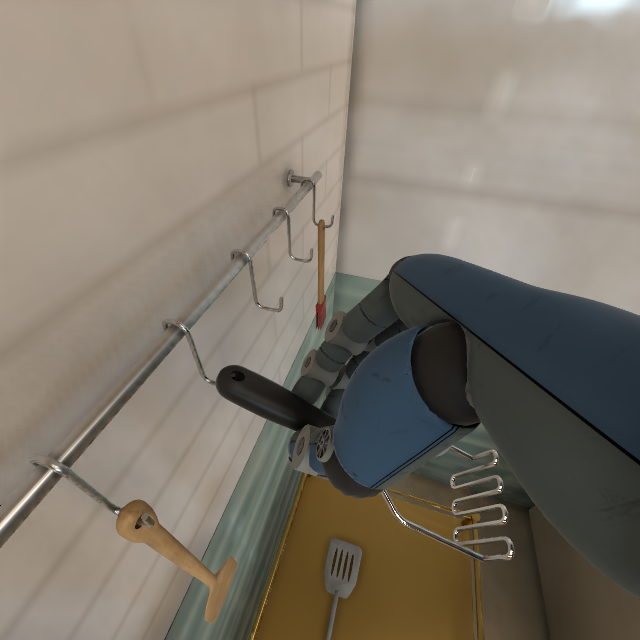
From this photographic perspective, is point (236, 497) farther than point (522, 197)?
No

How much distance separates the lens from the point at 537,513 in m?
1.529

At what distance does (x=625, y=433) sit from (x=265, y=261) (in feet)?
1.382

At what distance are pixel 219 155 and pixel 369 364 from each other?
0.258 m

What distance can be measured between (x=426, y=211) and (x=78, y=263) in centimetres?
78.4

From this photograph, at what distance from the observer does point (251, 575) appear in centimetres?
78.5

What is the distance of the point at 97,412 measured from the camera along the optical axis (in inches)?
6.73

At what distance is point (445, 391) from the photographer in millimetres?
106

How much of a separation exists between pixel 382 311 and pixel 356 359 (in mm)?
72

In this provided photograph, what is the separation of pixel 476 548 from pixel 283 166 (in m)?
0.869

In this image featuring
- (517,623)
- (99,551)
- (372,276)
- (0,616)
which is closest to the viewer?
(0,616)

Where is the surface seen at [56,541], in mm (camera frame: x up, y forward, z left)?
(-147, 210, 175)

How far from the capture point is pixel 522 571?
4.668 feet

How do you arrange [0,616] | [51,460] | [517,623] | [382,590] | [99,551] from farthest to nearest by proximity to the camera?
[517,623] → [382,590] → [99,551] → [0,616] → [51,460]

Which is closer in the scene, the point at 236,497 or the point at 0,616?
the point at 0,616

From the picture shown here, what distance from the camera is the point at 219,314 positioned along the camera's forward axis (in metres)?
0.353

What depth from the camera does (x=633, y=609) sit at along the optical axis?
3.152 ft

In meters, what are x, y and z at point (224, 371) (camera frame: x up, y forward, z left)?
(-0.039, 0.241, 0.073)

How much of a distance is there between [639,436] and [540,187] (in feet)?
2.735

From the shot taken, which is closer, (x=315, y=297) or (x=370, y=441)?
(x=370, y=441)

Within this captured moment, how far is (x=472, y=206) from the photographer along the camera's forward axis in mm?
765

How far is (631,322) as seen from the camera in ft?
0.252

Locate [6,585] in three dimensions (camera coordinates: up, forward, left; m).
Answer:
(-0.154, 0.183, 0.182)
